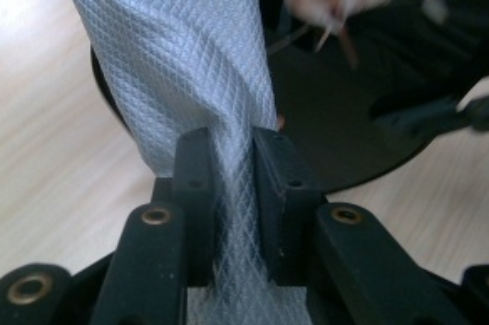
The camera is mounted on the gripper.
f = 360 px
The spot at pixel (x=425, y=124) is 4.2 inches above the table.
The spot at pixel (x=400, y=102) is 4.2 inches above the table.
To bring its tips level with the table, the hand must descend 6.3 inches.
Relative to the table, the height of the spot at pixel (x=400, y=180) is 0.0 inches.
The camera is 10.4 inches above the table.
